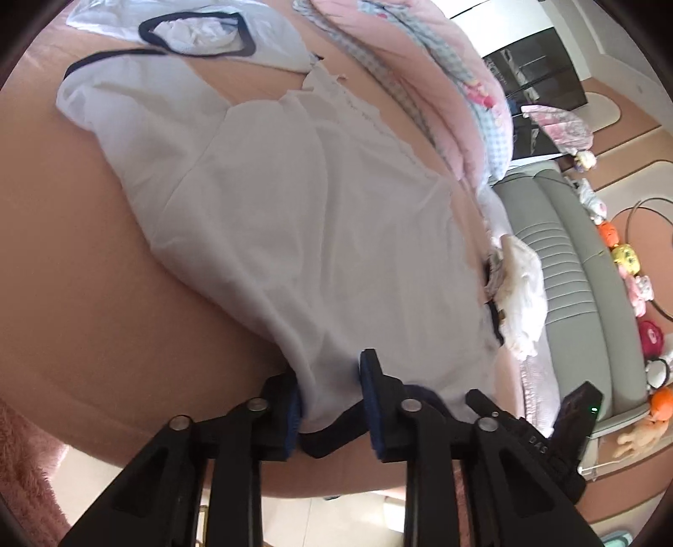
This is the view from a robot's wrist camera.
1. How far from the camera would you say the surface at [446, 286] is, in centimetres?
28 cm.
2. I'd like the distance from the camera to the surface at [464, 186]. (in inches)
30 in.
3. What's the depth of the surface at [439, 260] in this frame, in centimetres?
29 cm.
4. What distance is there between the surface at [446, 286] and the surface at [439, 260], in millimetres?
34 mm.
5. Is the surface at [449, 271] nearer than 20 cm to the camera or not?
No.
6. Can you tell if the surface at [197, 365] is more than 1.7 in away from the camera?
Yes.
